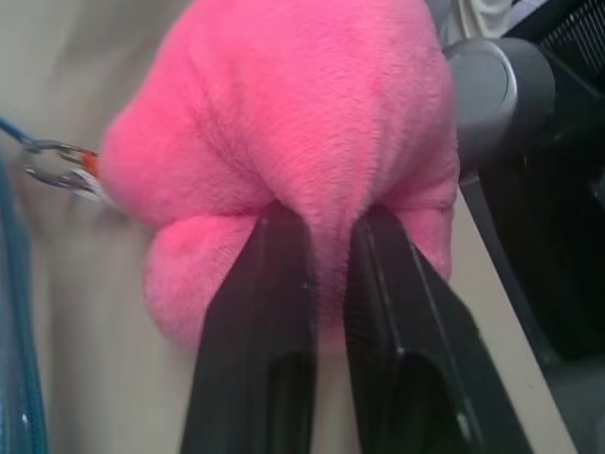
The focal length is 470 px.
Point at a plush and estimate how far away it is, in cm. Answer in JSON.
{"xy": [297, 87], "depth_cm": 8.4}
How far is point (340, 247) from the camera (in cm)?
7.9
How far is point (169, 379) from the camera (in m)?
0.130
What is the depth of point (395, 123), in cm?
8.4
